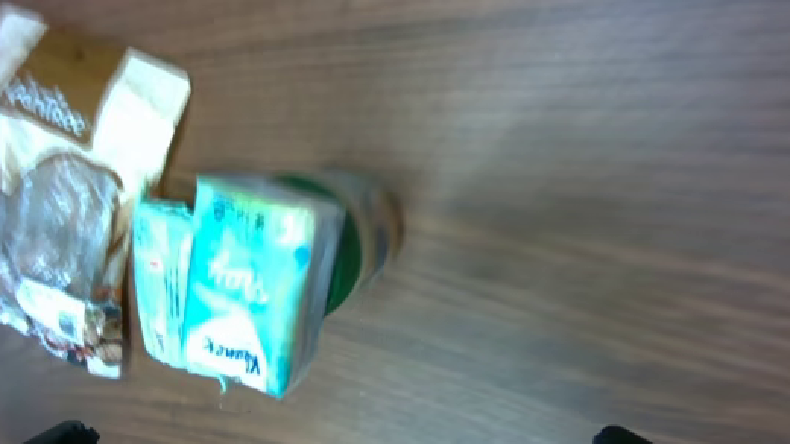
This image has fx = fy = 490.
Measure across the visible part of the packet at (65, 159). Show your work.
Physical size ≈ 21.5 cm
Endpoints: (23, 332), (95, 40)
Size in pixels = √((95 − 23)² + (332 − 40)²) = 301 px
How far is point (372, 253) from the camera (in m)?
0.228
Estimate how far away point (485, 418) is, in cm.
27.6
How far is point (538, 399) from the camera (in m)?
0.262
